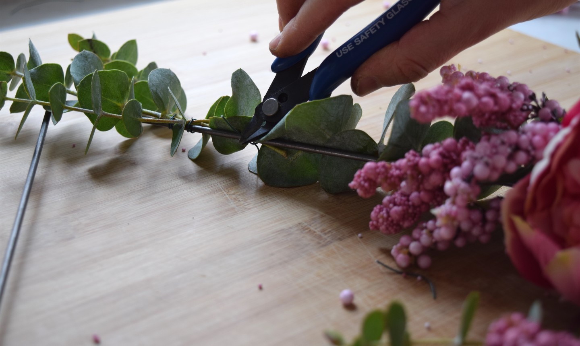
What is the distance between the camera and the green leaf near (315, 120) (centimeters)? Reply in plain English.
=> Along the camera's viewing axis, the green leaf near (315, 120) is 44.3 cm out.
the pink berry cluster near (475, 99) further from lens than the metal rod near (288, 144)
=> no
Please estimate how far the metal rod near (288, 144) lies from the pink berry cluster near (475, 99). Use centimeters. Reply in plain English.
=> The vector from the metal rod near (288, 144) to the pink berry cluster near (475, 99) has a length of 13.0 cm.
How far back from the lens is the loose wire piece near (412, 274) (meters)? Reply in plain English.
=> The loose wire piece near (412, 274) has a depth from the camera of 0.409 m.
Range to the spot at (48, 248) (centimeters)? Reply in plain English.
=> Seen from the camera, the spot at (48, 248) lies at a depth of 43.3 cm.
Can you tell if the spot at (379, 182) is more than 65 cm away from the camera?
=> no
